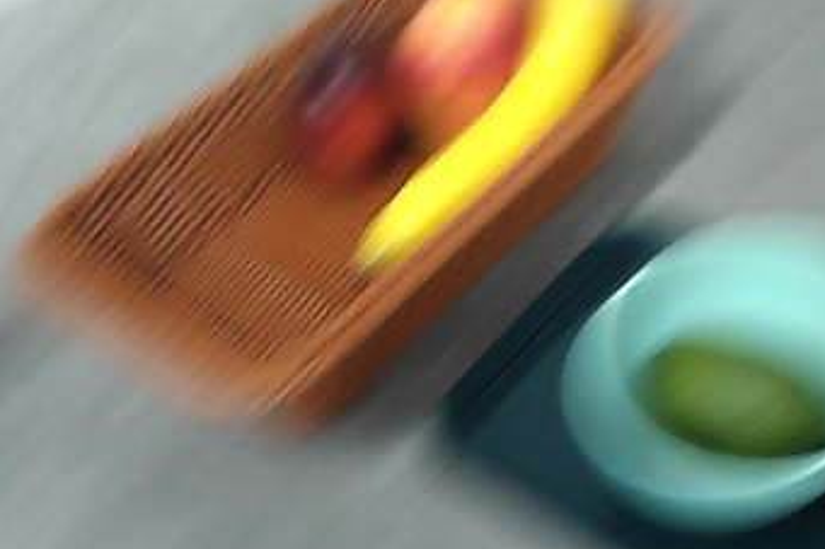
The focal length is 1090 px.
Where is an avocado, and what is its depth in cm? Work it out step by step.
Location: (739, 400)
Opposite edges: (724, 454), (757, 356)
Size in pixels = √((757 − 724)² + (454 − 356)²) = 103 px
Physical size ≈ 3.9 cm
Depth = focal length × physical size / size in pixels = 1090 × 3.9 / 103 = 41.3 cm
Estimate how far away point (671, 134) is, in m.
0.598
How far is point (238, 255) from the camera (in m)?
0.559
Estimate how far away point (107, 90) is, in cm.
70.3
